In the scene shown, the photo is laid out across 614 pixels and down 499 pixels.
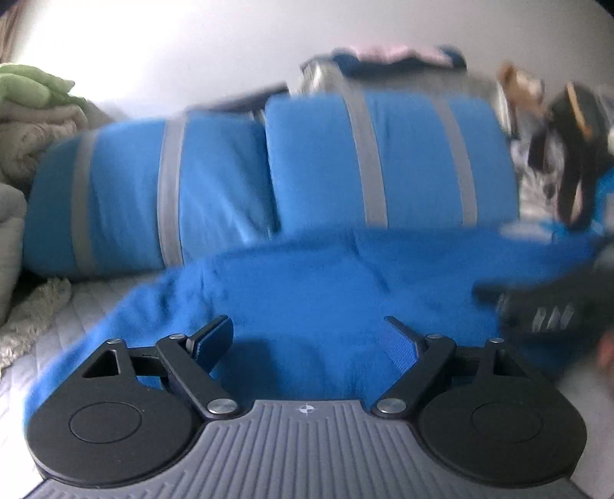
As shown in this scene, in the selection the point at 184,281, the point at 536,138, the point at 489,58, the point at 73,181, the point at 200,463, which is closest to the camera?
the point at 200,463

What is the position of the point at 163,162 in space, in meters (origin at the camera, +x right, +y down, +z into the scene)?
(-0.267, -0.172, 0.453)

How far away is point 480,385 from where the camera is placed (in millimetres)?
62

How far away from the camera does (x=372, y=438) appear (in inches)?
2.00

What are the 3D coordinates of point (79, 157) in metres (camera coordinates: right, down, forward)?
(-0.470, -0.201, 0.414)

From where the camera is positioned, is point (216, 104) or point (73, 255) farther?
point (216, 104)

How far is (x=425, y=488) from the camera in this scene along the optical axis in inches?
1.37

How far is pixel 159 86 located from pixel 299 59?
1.497 ft

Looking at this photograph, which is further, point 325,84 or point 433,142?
point 325,84

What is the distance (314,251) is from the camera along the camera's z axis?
33.7 cm

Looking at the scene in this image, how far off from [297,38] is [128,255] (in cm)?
78.9

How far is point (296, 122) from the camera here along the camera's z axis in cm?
50.8

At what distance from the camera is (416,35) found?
28.34 inches

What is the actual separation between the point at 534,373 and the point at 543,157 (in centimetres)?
68.1

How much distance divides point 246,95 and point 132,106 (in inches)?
17.88

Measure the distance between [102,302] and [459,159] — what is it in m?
0.72

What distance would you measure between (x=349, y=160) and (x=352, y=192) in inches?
2.40

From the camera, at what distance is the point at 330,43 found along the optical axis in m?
0.72

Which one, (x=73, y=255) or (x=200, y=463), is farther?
(x=73, y=255)

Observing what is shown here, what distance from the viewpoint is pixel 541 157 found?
1.541ft

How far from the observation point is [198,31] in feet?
2.16

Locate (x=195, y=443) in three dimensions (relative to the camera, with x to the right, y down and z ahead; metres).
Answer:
(-0.025, 0.041, 0.049)

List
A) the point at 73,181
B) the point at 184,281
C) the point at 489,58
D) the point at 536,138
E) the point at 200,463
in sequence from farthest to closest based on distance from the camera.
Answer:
the point at 489,58, the point at 536,138, the point at 73,181, the point at 184,281, the point at 200,463
